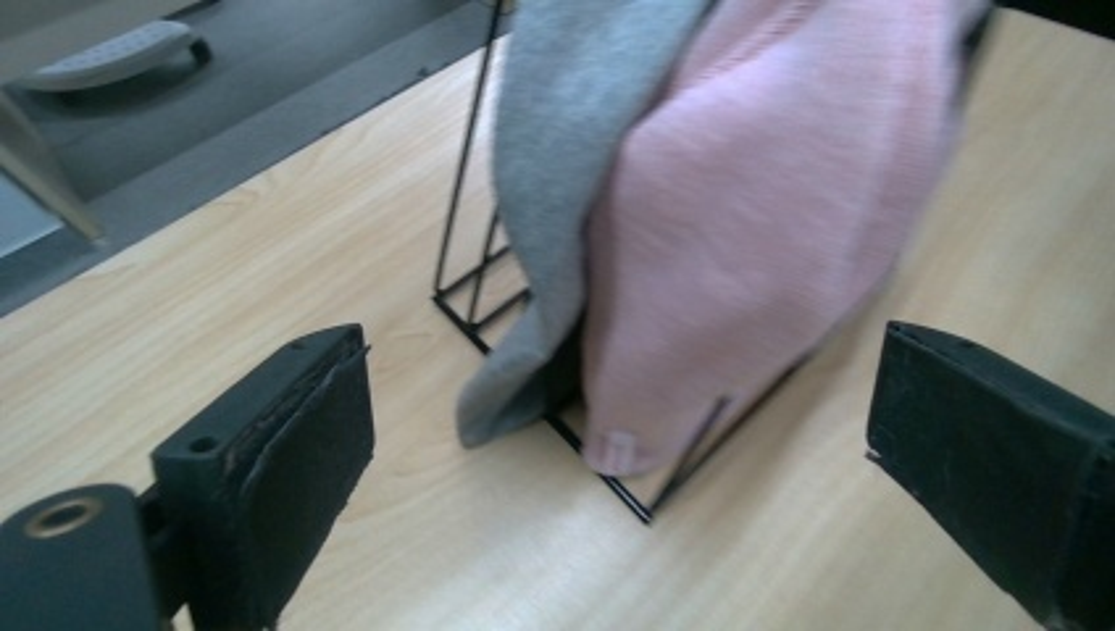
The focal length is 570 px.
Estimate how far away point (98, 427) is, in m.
0.28
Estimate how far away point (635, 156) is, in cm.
15.1
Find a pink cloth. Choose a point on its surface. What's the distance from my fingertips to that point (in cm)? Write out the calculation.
Where the fingertips would meet: at (606, 353), depth ≈ 11.4 cm
Pink cloth: at (779, 164), depth ≈ 12.7 cm
Ahead = object depth − fingertip depth = 12.7 − 11.4 = 1.3 cm
Right of the fingertips ≈ 4.0 cm
Down from the fingertips ≈ -4.1 cm
Distance = √(ahead² + right² + down²) = √(1.3² + 4.0² + (-4.1)²) = 5.9 cm
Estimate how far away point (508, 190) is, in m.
0.16
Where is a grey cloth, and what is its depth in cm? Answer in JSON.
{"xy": [593, 51], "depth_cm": 15.0}
